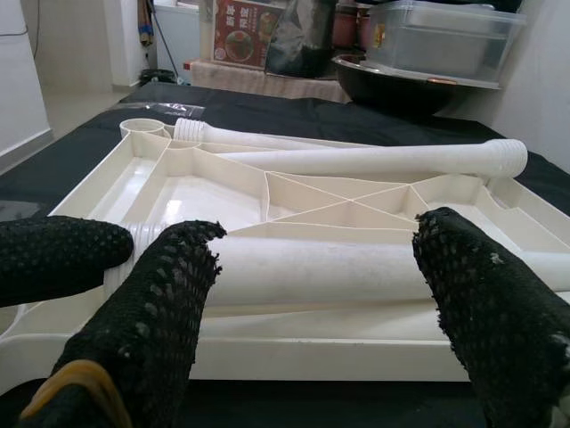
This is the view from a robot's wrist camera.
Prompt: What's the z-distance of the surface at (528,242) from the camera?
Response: Roughly 37.7cm.

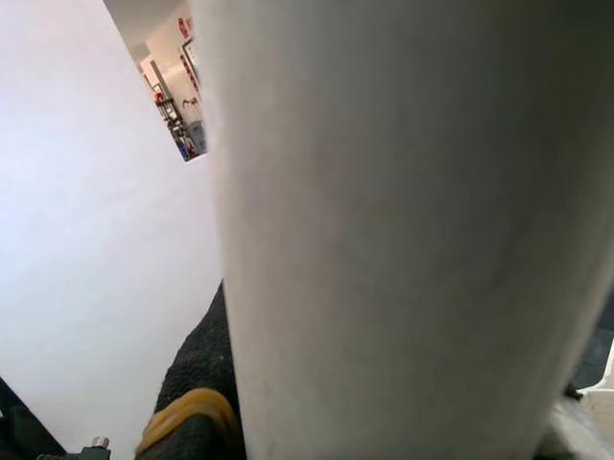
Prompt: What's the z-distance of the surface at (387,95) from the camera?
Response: Roughly 4.5cm.

